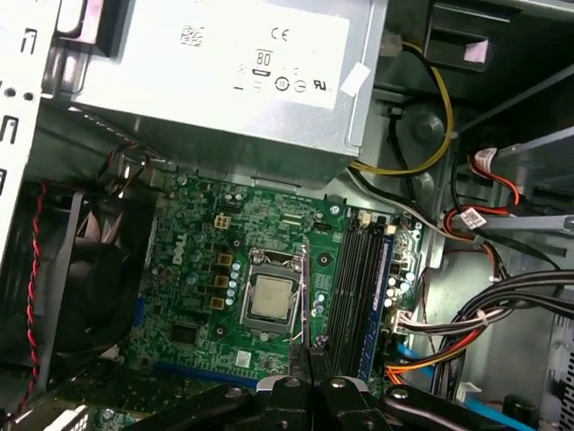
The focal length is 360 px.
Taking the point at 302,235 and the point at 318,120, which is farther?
the point at 302,235

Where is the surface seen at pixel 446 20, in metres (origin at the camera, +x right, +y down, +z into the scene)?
(0.075, -0.093, 0.165)

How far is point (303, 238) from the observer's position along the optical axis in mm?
301

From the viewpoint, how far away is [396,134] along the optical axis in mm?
316

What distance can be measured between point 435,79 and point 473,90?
56 millimetres

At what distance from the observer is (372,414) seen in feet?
0.28

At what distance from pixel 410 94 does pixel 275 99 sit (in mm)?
199

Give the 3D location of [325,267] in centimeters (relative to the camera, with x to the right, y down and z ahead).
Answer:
(3.2, 4.0, 30.2)

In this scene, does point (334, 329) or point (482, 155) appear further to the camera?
point (334, 329)

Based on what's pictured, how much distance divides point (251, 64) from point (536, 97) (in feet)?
0.59

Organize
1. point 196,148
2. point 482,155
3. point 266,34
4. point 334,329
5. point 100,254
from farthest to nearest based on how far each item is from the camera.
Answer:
point 334,329
point 482,155
point 196,148
point 100,254
point 266,34

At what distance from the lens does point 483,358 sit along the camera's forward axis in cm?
32.0

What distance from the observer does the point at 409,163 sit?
12.39 inches

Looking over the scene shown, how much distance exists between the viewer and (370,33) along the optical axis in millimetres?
162

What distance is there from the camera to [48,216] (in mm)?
157

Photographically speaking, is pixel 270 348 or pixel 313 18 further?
pixel 270 348

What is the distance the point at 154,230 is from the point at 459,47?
25.2cm

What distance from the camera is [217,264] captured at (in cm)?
29.9

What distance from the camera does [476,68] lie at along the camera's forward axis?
0.544 feet

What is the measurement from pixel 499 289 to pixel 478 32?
17.1cm

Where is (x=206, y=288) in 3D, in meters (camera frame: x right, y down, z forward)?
(-0.068, 0.058, 0.299)

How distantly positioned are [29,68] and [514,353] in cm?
40.5

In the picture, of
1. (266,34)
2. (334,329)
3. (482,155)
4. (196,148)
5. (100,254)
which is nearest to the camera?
(266,34)
